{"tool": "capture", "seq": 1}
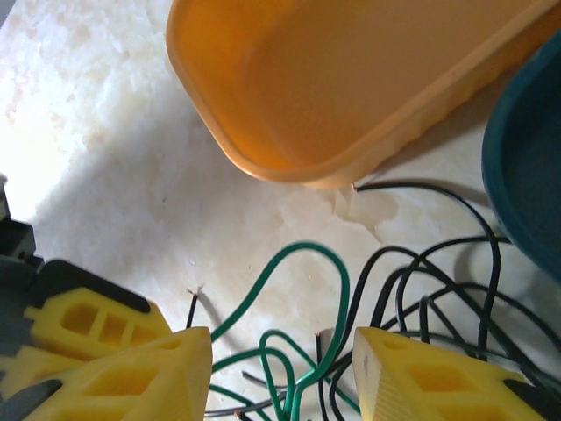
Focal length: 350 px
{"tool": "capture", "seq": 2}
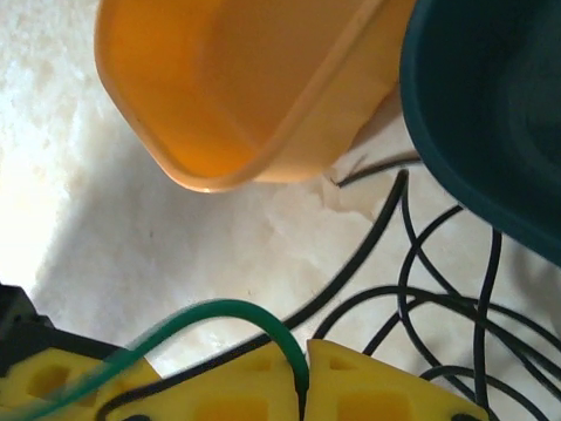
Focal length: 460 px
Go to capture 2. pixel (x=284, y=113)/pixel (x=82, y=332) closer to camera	pixel (x=284, y=113)
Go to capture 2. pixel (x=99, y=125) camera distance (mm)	363
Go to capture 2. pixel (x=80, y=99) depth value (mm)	384
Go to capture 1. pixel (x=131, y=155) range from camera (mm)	294
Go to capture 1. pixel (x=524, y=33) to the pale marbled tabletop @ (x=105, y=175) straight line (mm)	304
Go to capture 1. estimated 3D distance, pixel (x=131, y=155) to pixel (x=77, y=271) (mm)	195
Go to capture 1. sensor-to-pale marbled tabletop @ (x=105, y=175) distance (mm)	303
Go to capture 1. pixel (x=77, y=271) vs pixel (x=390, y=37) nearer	pixel (x=77, y=271)
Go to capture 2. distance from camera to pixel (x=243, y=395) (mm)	72
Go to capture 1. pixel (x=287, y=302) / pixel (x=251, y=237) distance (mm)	49
